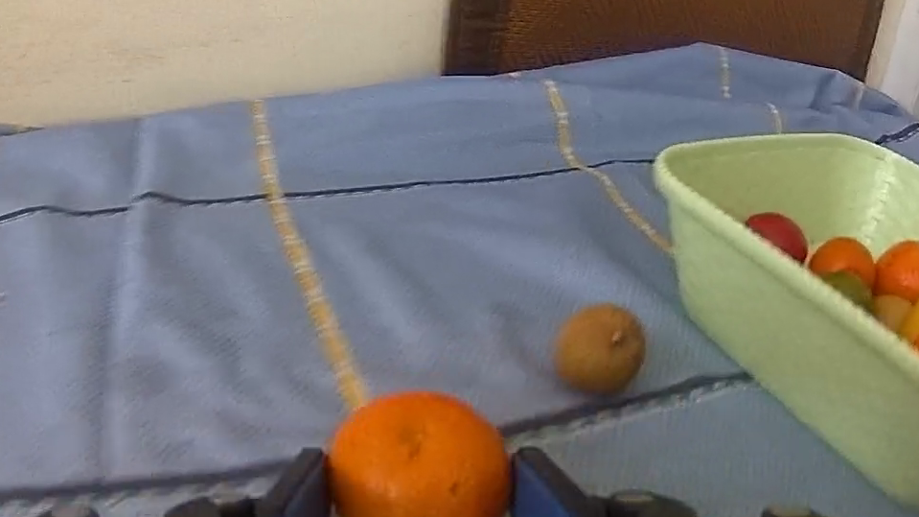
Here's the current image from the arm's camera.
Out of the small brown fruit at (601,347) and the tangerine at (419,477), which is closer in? The tangerine
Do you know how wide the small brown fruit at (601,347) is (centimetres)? 2.7cm
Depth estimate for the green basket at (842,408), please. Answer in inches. 7.3in
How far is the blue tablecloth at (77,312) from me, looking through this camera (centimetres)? 22.2cm
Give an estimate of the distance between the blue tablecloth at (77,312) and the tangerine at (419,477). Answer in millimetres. 148mm
